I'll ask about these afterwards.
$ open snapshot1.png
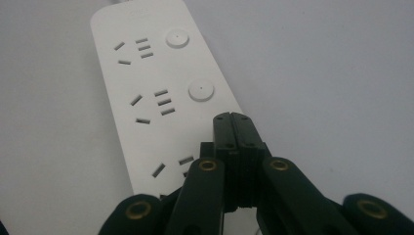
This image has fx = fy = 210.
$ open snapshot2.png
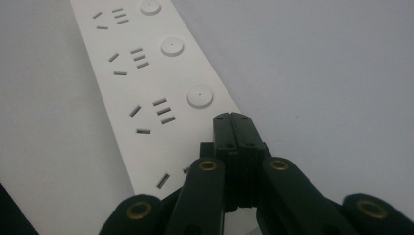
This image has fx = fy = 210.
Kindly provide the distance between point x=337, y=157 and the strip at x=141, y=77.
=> Looks like 13.9 centimetres.
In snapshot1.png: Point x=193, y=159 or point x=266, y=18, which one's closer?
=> The nearer one is point x=193, y=159.
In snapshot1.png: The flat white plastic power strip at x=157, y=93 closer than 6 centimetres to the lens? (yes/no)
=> No
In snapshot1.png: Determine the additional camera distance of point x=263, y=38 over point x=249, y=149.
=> Around 11.6 centimetres, I think.
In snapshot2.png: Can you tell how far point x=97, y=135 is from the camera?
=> That's 14.1 centimetres.
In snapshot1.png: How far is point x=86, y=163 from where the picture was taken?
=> It's 13.3 centimetres away.
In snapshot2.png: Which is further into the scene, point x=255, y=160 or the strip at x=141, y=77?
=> My answer is the strip at x=141, y=77.
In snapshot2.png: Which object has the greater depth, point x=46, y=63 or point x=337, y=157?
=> Point x=46, y=63 is more distant.
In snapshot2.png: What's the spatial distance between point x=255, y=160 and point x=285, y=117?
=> Approximately 9.4 centimetres.
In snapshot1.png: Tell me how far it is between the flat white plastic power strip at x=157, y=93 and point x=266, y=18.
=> 13.9 centimetres
